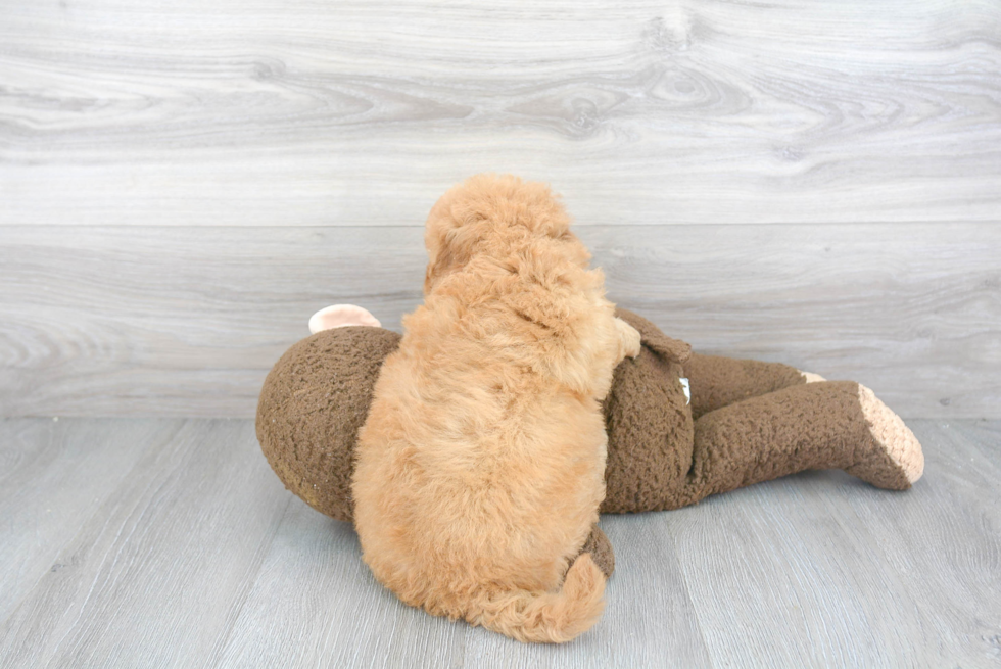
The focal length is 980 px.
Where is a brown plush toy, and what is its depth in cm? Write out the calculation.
Pixel: (639, 423)
Edge pixels: (261, 402), (915, 438)
Span in pixels = sqrt((915 - 261)**2 + (438 - 402)**2) = 655 px
True span ~ 48.0 cm
Distance = focal length * true span / span in pixels = 980 * 48.0 / 655 = 71.8 cm
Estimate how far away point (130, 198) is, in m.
0.834
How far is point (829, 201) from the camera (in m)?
0.815
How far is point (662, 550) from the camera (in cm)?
69.3
